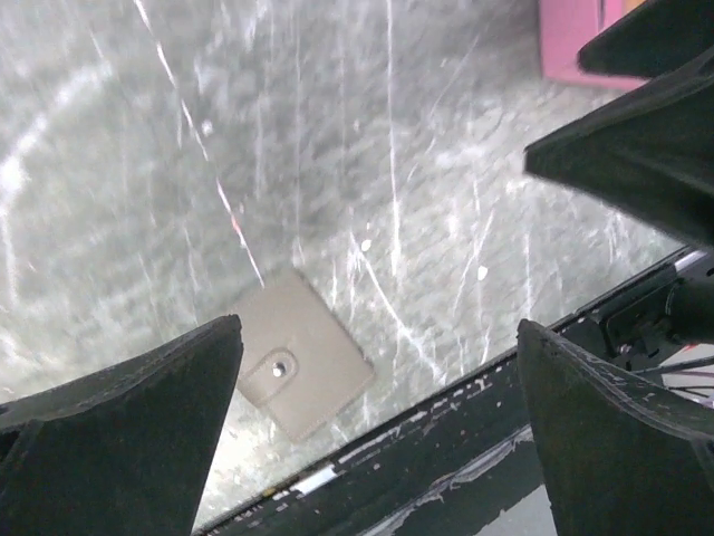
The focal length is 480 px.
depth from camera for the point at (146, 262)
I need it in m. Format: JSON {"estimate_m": 0.337}
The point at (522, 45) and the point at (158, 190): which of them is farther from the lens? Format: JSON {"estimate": "point at (522, 45)"}
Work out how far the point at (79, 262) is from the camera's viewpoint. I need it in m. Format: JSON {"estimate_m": 0.326}
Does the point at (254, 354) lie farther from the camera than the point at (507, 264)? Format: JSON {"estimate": false}
